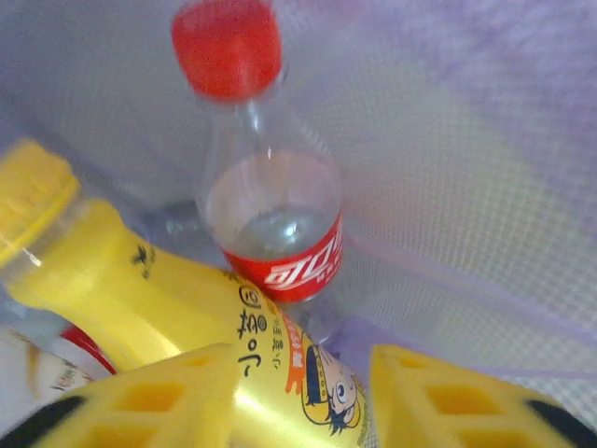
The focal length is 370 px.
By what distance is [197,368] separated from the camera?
0.07 meters

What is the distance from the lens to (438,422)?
61mm

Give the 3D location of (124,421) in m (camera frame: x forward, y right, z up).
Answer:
(0.057, -0.027, -0.031)

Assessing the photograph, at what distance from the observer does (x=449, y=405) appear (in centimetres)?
7.2

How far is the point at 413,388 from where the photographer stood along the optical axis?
0.07 m

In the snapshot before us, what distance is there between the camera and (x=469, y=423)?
6.1 cm

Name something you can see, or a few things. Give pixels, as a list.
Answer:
- yellow bottle [177,299]
- red cap [227,47]

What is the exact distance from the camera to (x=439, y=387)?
0.233 ft

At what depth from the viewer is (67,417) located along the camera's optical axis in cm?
5.8

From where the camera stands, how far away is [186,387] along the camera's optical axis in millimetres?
67

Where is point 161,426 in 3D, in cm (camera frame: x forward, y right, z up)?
(5.7, -2.1, -3.2)
